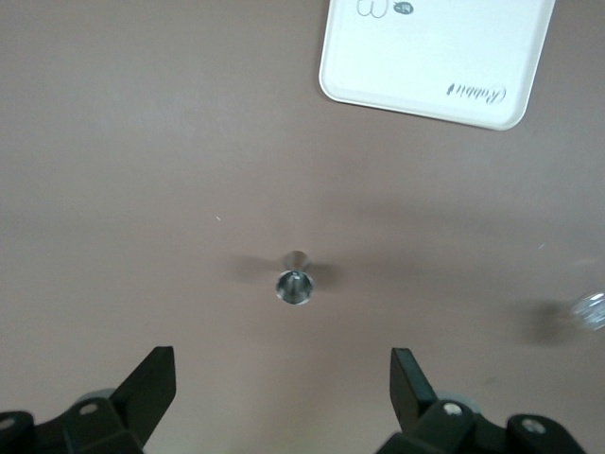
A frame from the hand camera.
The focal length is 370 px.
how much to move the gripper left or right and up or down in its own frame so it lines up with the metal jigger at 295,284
0.003 metres left, 0.034 metres down
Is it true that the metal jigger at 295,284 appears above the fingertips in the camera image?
yes
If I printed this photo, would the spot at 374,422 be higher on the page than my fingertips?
no
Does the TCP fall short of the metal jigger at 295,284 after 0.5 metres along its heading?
no
